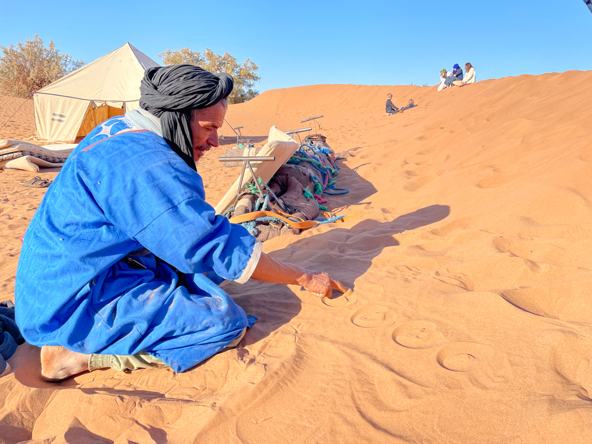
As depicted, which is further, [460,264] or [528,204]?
[528,204]

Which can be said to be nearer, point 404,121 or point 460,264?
point 460,264

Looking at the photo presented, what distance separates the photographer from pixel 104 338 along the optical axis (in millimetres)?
1560

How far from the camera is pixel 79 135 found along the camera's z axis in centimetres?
1101

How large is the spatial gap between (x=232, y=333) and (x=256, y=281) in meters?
0.90

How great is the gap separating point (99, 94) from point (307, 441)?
464 inches

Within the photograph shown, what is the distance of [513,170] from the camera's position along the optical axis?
3.40m

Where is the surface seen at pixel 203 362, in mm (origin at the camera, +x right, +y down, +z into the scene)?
(-398, 606, 1690)

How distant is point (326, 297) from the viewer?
210 centimetres

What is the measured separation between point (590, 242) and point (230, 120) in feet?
68.3

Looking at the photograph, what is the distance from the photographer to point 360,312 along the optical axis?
1.90 metres

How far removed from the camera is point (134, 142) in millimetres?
1501

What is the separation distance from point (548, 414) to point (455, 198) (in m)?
2.52

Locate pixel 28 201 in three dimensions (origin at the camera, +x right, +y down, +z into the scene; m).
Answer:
(-3.53, -0.27, 5.16)

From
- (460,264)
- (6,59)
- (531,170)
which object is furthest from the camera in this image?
(6,59)

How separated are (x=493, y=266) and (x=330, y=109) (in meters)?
20.7

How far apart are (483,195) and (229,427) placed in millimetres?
2765

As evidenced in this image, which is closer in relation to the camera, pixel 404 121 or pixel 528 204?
pixel 528 204

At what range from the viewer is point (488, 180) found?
344 centimetres

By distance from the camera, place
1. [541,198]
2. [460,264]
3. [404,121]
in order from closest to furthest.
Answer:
[460,264] < [541,198] < [404,121]

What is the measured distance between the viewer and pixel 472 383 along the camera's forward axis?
130 cm

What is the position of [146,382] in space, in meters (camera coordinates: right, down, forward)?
(-0.62, 0.67, 1.63)

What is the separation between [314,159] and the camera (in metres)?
5.16
